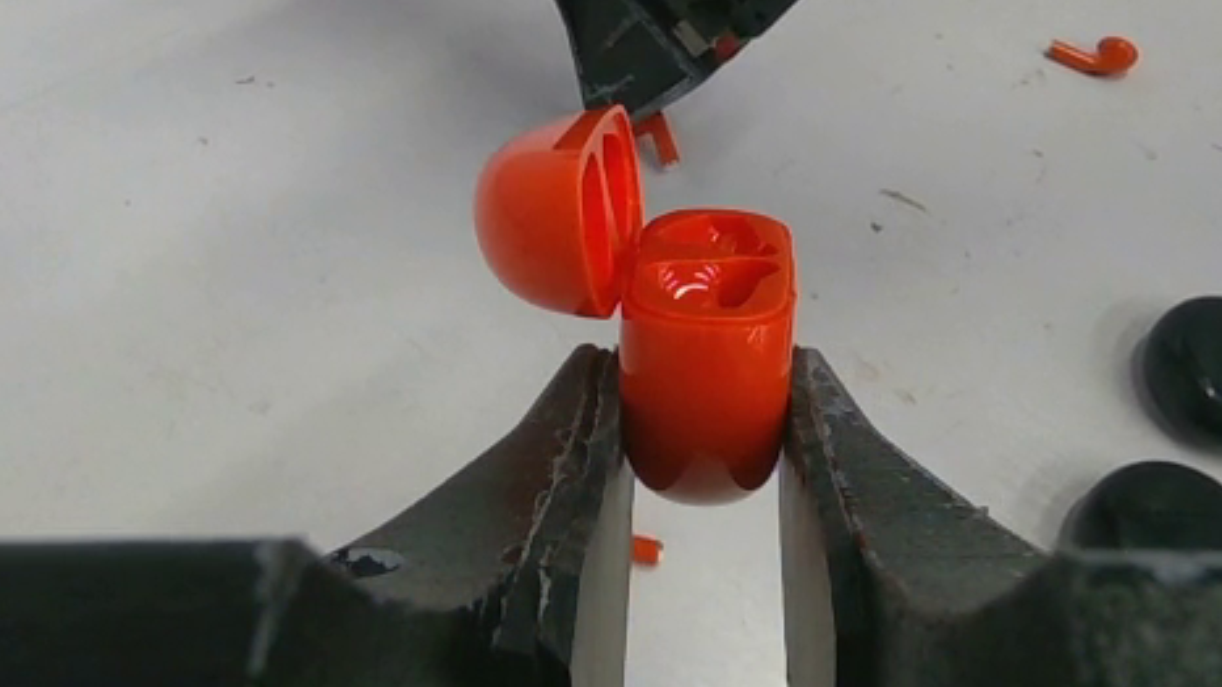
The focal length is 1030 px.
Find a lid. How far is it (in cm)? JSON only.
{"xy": [559, 195], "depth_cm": 11.6}
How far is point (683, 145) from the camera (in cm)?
33.9
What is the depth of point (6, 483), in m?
0.24
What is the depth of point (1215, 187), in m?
0.36
